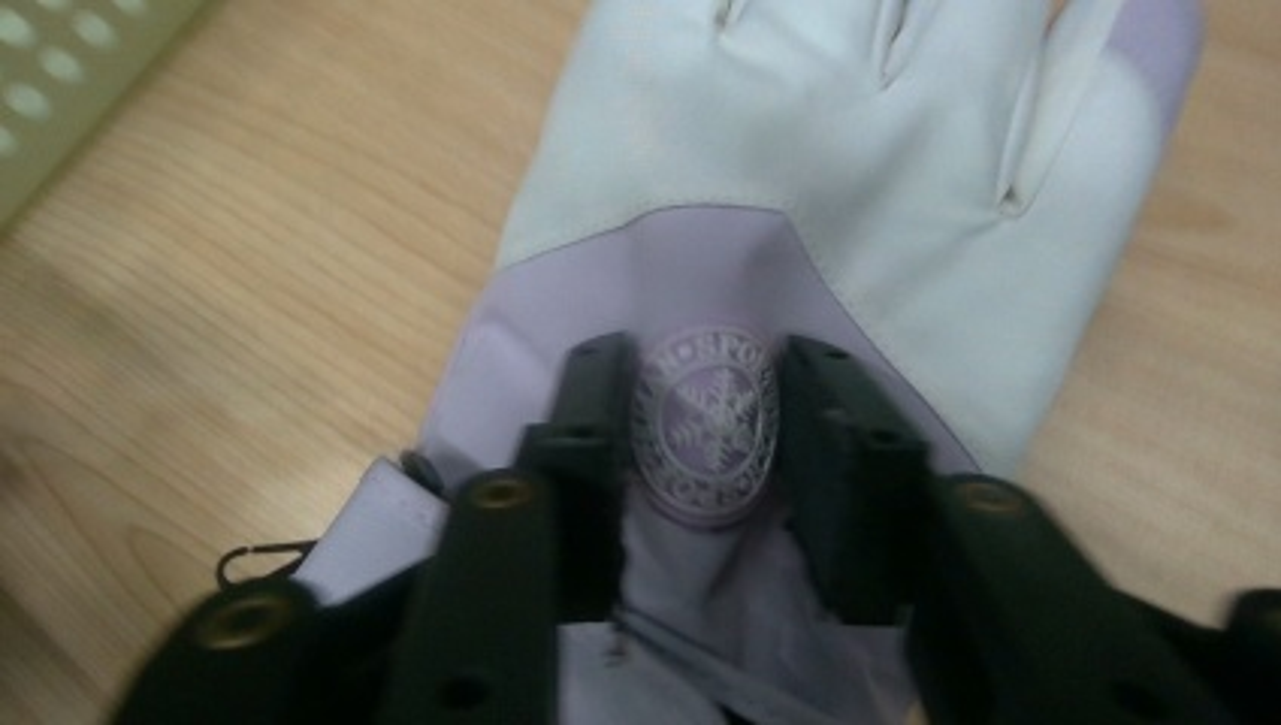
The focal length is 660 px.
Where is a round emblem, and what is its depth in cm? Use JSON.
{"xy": [705, 406], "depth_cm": 9.2}
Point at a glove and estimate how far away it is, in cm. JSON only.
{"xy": [847, 173], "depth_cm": 10.1}
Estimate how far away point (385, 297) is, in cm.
19.3
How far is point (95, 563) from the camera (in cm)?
18.1
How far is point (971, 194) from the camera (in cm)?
10.7
